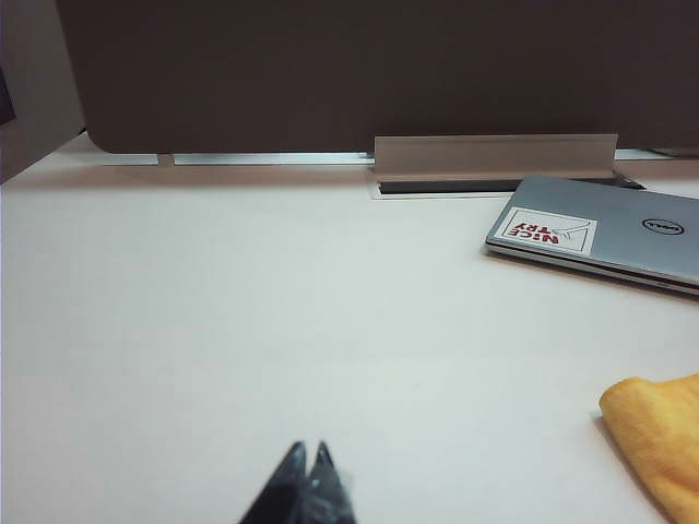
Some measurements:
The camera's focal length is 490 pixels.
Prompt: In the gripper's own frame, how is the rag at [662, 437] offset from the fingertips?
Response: right: 17.6 centimetres, down: 13.9 centimetres and forward: 13.2 centimetres

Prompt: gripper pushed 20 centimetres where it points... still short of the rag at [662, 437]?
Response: no

